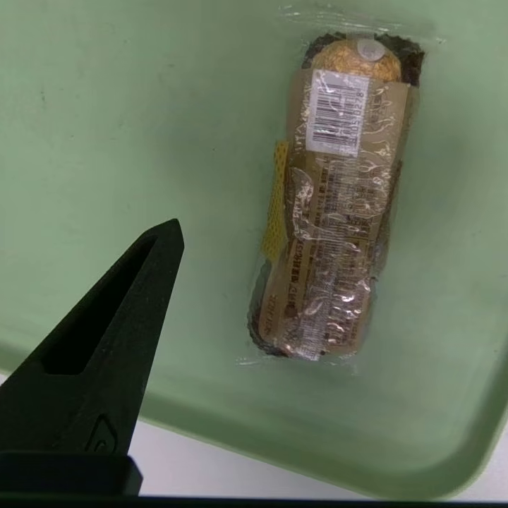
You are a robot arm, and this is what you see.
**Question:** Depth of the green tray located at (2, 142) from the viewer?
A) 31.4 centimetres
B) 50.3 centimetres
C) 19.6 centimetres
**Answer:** C

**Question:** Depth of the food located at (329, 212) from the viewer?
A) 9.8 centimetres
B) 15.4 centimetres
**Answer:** B

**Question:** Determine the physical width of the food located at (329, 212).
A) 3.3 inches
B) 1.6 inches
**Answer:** B

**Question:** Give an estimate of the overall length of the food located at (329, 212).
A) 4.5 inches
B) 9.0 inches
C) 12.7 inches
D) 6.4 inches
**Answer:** A

